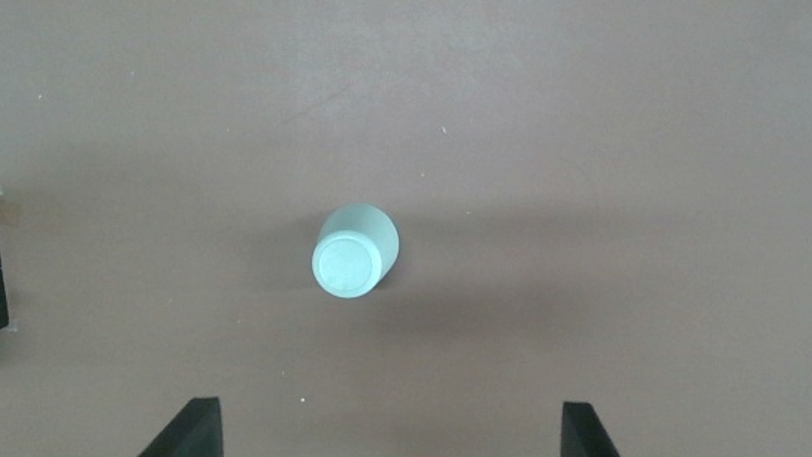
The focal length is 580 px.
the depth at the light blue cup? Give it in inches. 17.9 in
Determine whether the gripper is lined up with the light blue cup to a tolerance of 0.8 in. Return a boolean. false
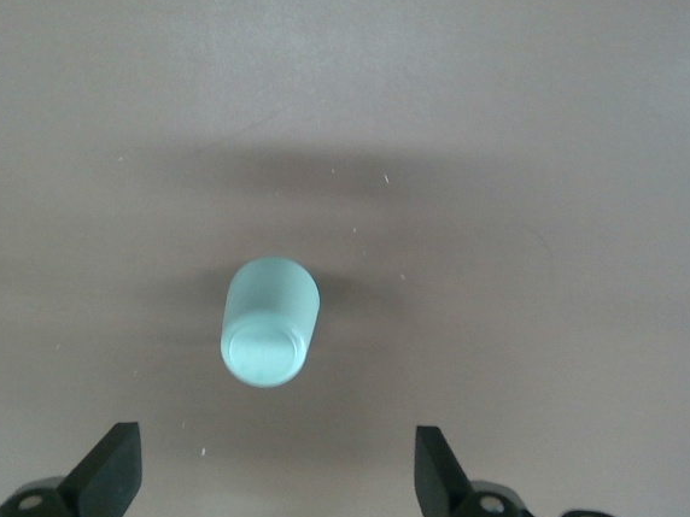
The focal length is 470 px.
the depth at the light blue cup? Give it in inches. 12.0 in
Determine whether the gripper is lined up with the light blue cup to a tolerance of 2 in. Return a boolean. true
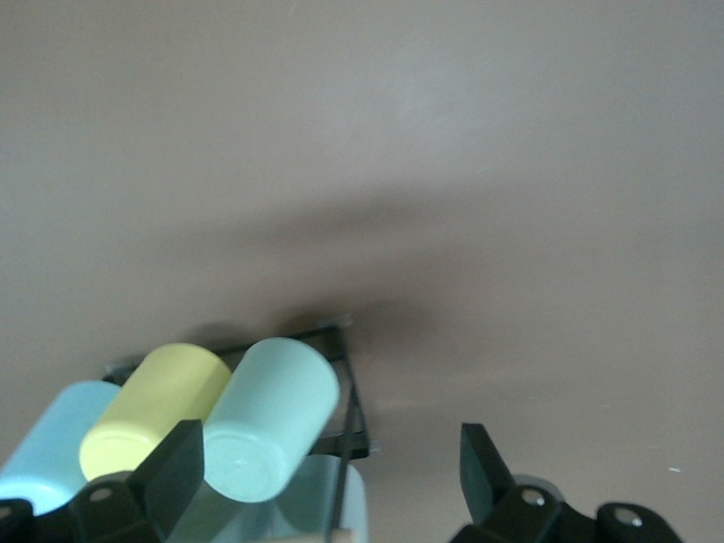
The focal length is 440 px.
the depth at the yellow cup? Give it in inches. 11.1 in
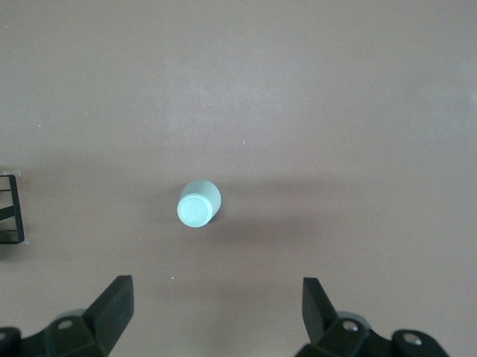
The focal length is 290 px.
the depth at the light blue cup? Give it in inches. 17.7 in
